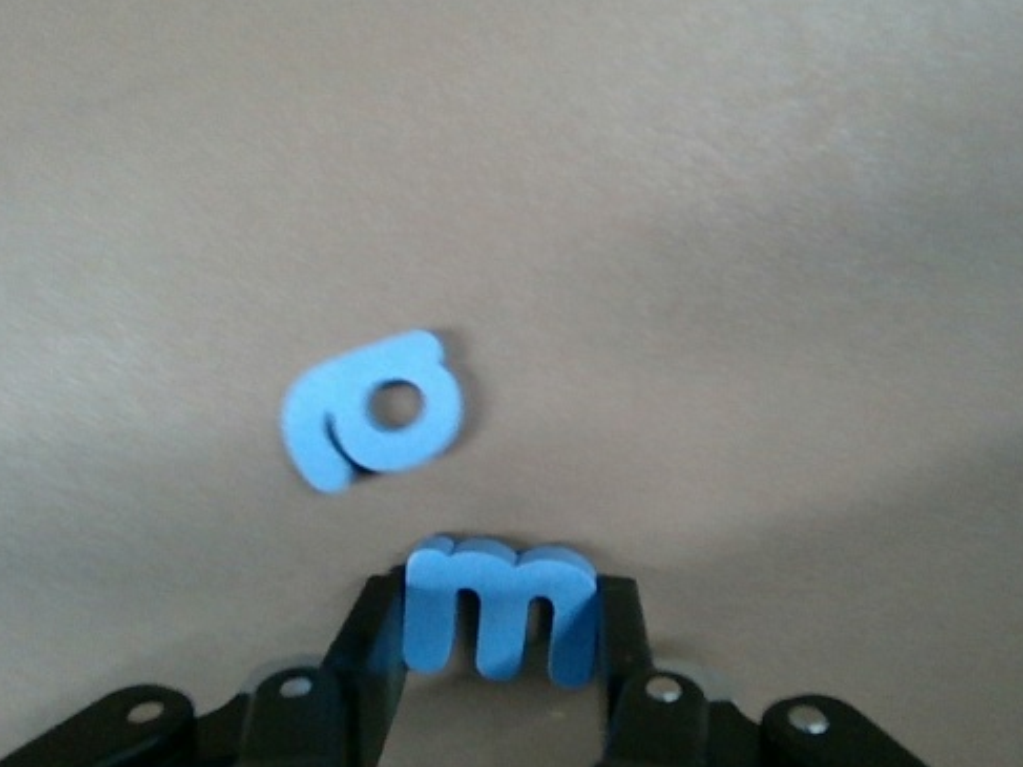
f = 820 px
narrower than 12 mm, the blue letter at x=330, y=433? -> No.
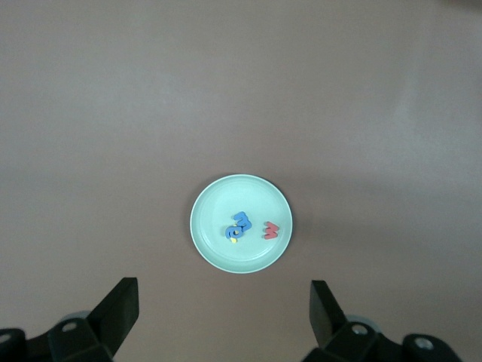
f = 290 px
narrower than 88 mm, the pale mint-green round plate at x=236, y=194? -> No.
